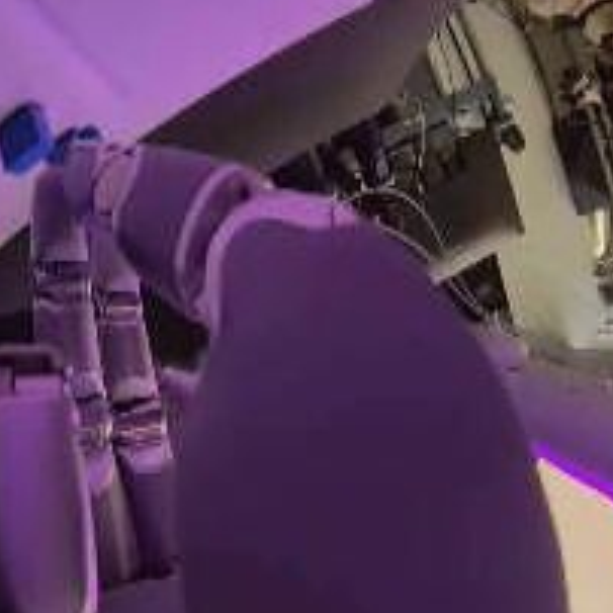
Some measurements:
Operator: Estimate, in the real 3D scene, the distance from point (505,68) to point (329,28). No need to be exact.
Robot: 2.87 meters.
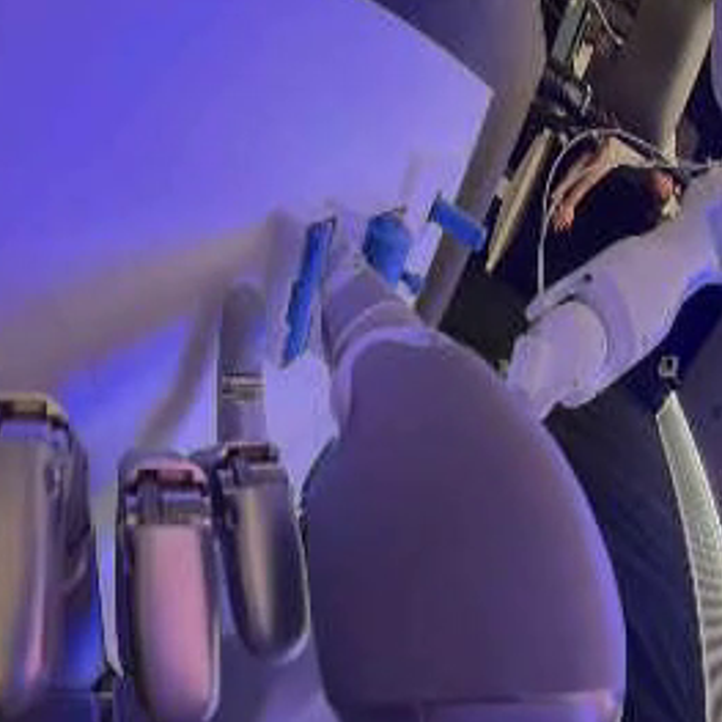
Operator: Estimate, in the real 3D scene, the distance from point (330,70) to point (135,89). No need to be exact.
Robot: 0.07 meters.
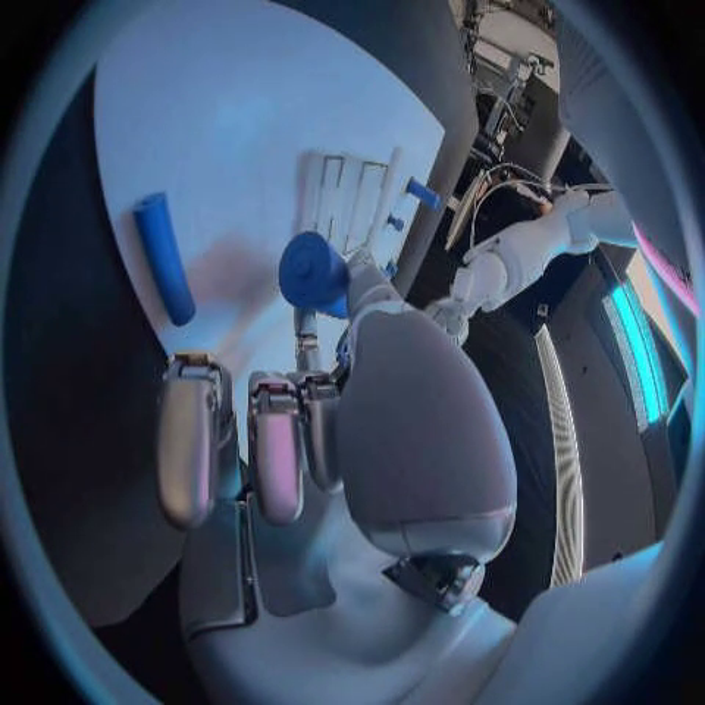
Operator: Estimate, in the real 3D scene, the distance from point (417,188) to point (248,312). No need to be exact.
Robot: 0.23 meters.
